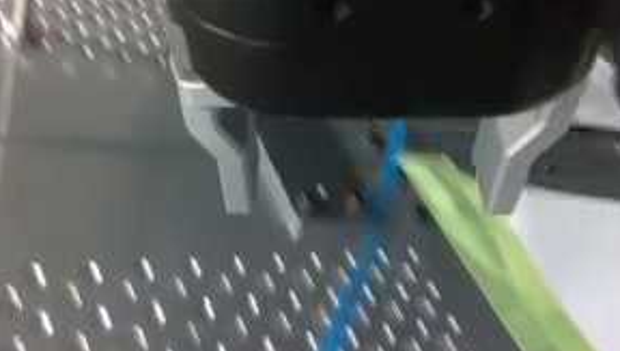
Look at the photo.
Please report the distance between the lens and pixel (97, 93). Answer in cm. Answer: 32.7cm.
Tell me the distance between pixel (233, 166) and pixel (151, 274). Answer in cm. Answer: 12.4cm.
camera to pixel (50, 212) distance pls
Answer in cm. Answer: 26.3cm.
